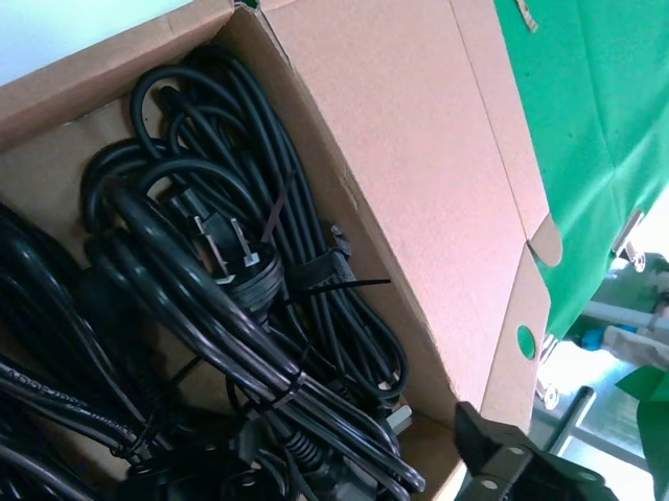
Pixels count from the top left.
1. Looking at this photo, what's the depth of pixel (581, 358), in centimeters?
approximately 204.1 centimeters
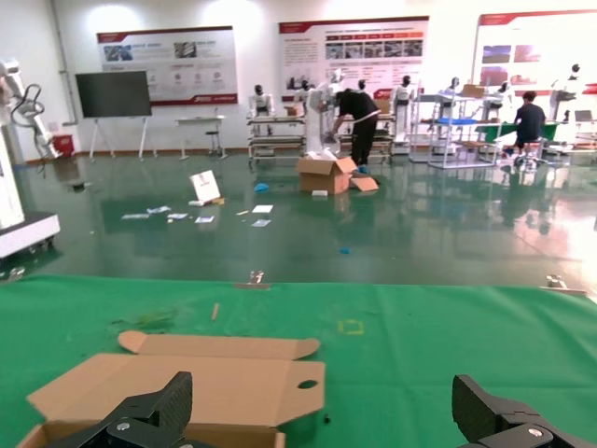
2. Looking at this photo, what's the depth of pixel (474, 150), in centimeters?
approximately 614.1 centimeters
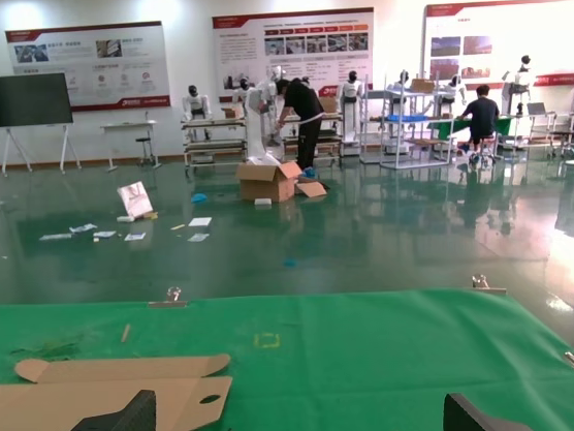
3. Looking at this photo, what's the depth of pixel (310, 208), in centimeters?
approximately 448.4 centimeters
